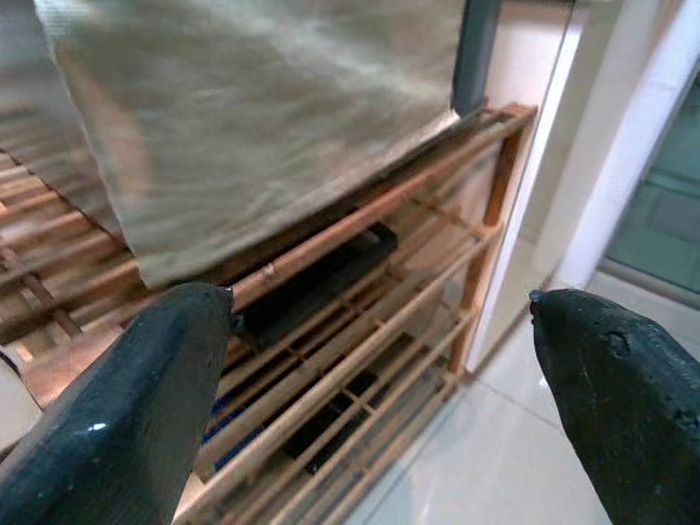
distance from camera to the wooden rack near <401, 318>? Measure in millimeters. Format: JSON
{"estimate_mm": 599}

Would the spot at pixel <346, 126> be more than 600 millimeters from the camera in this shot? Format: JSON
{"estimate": false}

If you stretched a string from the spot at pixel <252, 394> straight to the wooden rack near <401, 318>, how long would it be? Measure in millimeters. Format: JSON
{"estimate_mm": 243}

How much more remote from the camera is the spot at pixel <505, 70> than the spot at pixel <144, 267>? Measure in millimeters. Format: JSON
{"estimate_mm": 293}

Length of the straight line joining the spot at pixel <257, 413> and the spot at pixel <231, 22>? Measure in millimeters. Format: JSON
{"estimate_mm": 338}

